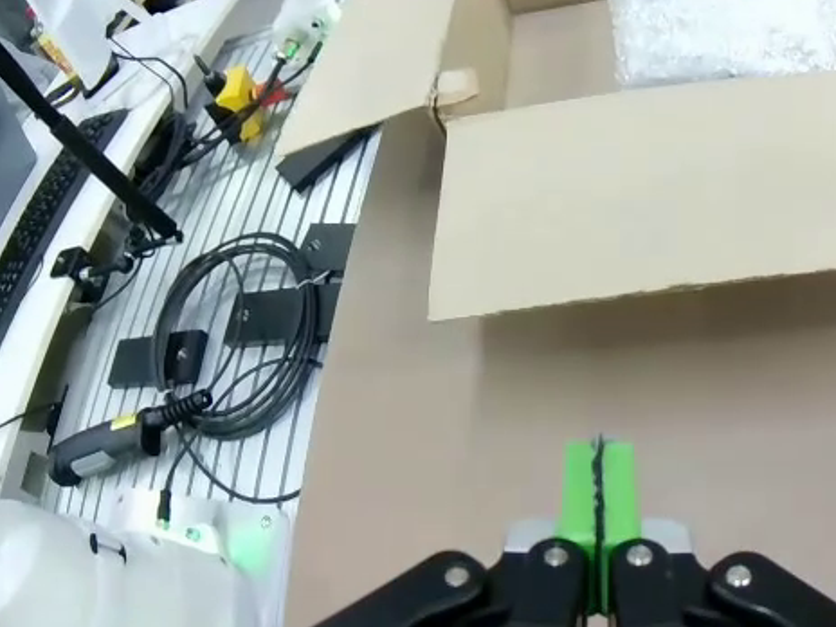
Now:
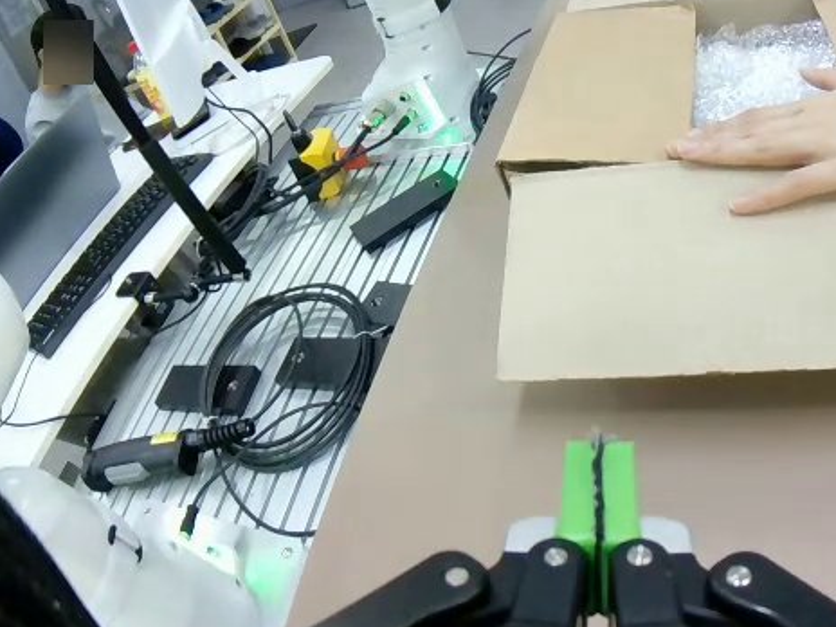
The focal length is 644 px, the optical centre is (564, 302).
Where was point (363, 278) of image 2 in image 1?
[296, 221]
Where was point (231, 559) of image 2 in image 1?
[212, 537]
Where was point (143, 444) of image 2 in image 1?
[103, 431]
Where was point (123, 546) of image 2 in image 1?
[107, 551]
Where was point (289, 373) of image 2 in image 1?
[236, 333]
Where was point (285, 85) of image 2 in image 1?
[192, 25]
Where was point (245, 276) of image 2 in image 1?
[177, 238]
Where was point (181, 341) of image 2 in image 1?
[122, 312]
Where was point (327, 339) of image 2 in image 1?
[269, 292]
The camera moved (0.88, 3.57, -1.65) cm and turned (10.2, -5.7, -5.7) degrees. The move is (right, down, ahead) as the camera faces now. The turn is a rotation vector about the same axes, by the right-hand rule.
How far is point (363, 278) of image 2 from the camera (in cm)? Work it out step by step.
In image 1: (296, 221)
Lens distortion: too large to triangulate
Depth by eye ≈ 76.0 cm
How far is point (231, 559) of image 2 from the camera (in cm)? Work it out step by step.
In image 1: (212, 537)
Lens distortion: too large to triangulate
Depth by eye ≈ 49.8 cm
